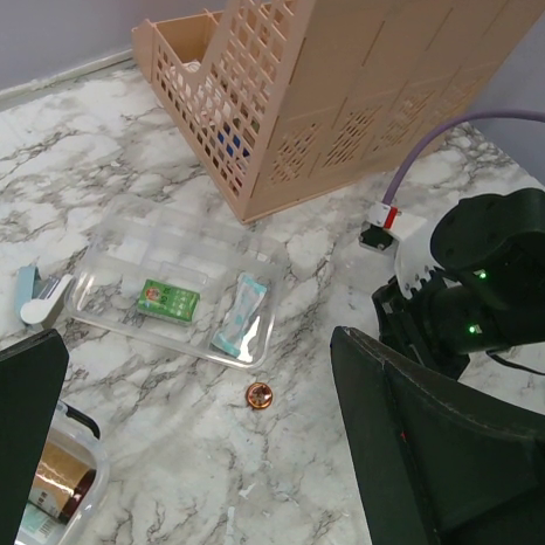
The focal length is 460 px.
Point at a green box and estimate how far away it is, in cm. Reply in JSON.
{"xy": [166, 301], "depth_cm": 46.0}
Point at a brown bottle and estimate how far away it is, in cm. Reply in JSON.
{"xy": [59, 474], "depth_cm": 34.7}
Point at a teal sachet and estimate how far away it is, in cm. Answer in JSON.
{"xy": [243, 316], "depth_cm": 48.3}
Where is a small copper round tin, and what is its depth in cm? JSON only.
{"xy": [260, 397], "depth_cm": 44.9}
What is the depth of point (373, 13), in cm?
35.4
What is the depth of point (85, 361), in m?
0.440
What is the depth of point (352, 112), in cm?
46.2
